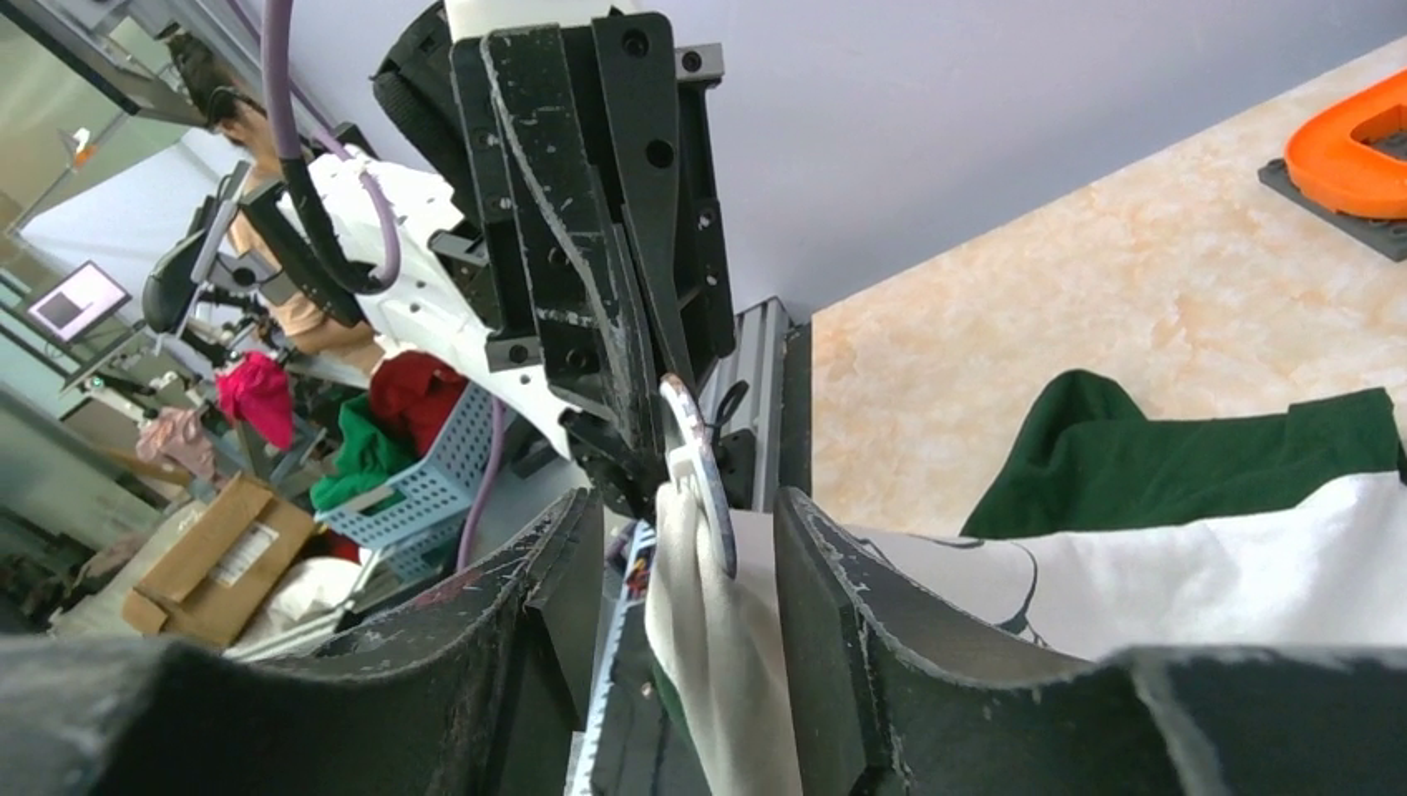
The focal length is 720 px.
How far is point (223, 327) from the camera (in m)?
2.664
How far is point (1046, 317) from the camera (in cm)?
51.8
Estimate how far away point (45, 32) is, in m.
0.535
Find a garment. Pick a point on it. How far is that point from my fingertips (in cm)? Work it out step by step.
Where the fingertips would meet: pixel (684, 502), depth ≈ 14.9 cm
Garment: pixel (417, 385), depth ≈ 83.0 cm
Ahead = object depth − fingertip depth = 83.0 − 14.9 = 68.1 cm
Right of the fingertips ≈ -32.8 cm
Down from the fingertips ≈ -4.1 cm
Total distance = √(ahead² + right² + down²) = √(68.1² + (-32.8)² + (-4.1)²) = 75.7 cm
